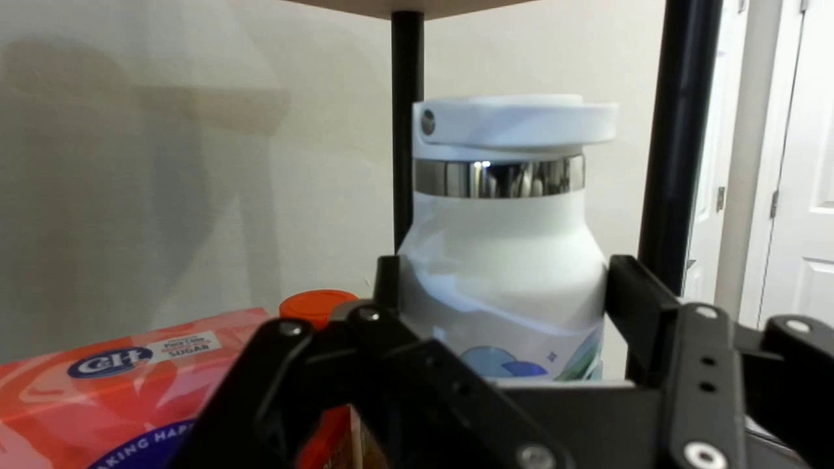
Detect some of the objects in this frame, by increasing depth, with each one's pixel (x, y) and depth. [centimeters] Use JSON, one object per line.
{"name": "pink sugar bag", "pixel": [127, 402], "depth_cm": 15.3}
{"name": "red-capped spice container", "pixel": [331, 447], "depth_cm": 26.0}
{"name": "black metal shelf post", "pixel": [690, 32], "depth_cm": 26.8}
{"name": "black metal shelf post", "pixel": [407, 27], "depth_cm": 41.1}
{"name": "white door", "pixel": [704, 247], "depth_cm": 190.1}
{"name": "white door", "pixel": [799, 275], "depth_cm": 191.4}

